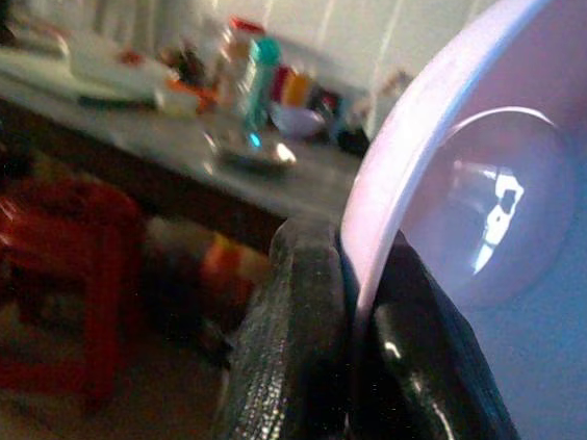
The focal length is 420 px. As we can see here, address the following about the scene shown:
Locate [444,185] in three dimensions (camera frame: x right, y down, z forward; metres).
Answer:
(0.047, -0.011, 0.130)

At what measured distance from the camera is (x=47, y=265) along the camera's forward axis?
0.856m

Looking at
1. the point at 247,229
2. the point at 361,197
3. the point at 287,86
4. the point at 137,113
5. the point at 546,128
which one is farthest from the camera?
the point at 287,86

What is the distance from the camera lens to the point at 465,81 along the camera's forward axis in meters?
0.060

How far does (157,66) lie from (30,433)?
0.825 meters

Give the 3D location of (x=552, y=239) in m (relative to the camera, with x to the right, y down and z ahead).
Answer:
(0.090, 0.007, 0.145)

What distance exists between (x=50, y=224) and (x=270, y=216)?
564 millimetres

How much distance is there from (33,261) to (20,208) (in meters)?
0.117

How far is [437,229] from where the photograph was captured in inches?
5.31

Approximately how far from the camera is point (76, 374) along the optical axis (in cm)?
92.7

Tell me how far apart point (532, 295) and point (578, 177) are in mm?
44

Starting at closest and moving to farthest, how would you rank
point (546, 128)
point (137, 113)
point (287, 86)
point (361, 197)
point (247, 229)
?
point (361, 197) < point (546, 128) < point (247, 229) < point (137, 113) < point (287, 86)

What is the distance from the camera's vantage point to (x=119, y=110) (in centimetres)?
78.6

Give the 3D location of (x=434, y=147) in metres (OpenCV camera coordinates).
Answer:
(0.021, -0.011, 0.061)

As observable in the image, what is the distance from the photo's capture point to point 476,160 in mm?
131

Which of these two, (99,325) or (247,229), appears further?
(99,325)

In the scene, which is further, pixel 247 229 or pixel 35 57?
pixel 35 57

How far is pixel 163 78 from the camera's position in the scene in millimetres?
865

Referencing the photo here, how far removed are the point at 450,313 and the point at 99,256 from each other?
0.925 metres

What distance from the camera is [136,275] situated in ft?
3.355

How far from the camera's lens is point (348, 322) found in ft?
0.216

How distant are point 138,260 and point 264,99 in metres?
0.484

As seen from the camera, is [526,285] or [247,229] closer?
[526,285]
